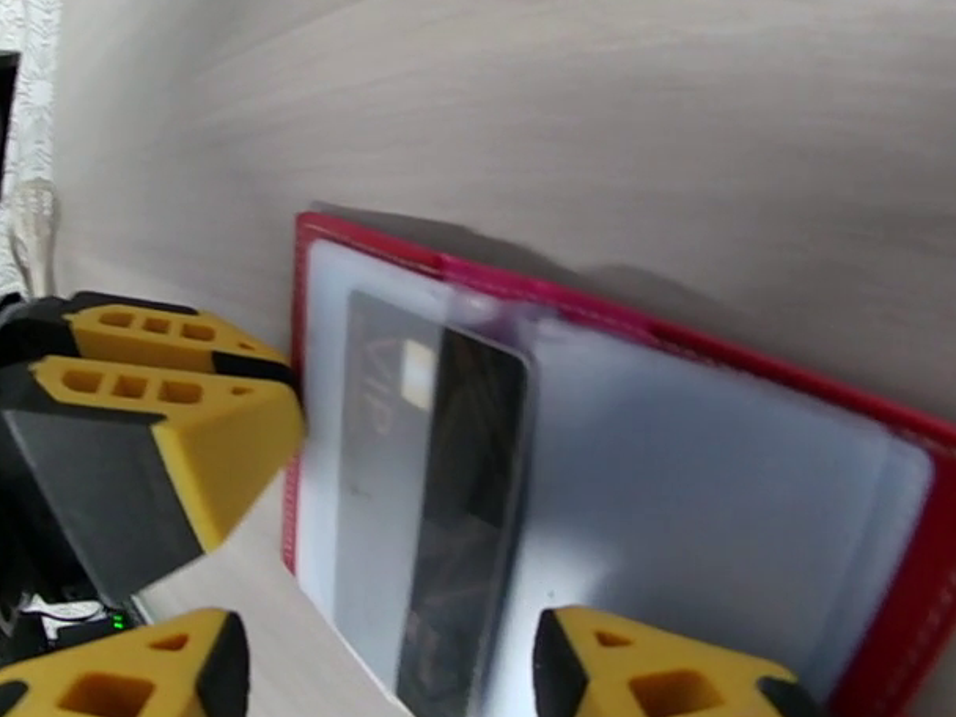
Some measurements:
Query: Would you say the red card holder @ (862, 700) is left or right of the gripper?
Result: right
